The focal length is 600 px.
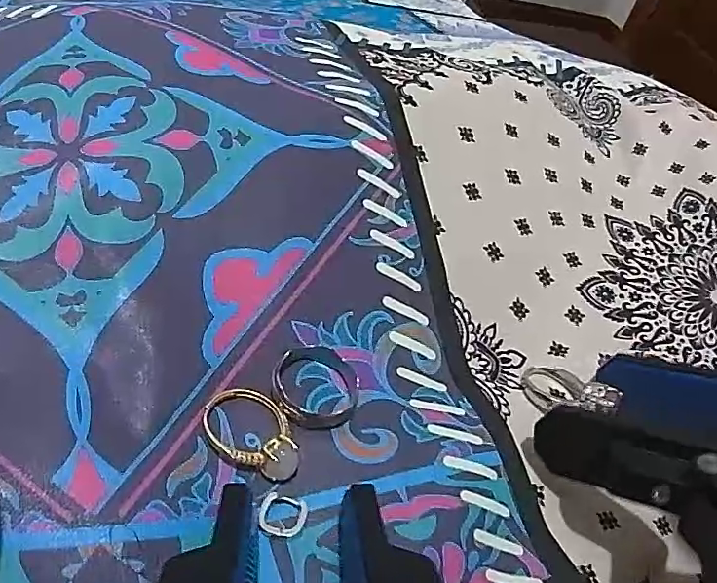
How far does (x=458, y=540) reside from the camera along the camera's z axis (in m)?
0.126

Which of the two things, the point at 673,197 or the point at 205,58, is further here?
the point at 673,197

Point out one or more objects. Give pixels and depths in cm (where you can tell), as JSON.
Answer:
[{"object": "dark band ring", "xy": [318, 387]}, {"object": "bedspread", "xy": [106, 195], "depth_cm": 14.7}, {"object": "small silver ring", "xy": [282, 514]}]

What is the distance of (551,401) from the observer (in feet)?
0.555

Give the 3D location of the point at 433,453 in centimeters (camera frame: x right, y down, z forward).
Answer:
(1.9, 3.9, 14.2)

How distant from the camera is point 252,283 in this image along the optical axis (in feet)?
0.498

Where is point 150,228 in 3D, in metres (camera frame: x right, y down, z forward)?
(-0.053, -0.017, 0.147)

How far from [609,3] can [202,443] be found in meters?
2.308

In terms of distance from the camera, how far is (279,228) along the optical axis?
16.1 cm

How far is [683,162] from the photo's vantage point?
0.233m

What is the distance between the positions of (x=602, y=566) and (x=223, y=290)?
0.120 metres

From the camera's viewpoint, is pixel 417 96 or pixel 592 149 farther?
pixel 592 149

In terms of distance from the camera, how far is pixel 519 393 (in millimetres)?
168

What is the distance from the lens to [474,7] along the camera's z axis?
1.335 m

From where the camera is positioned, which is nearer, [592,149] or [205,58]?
[205,58]

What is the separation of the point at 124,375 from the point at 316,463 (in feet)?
0.159

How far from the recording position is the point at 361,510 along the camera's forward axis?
0.104 m

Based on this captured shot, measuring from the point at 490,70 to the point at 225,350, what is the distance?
169mm
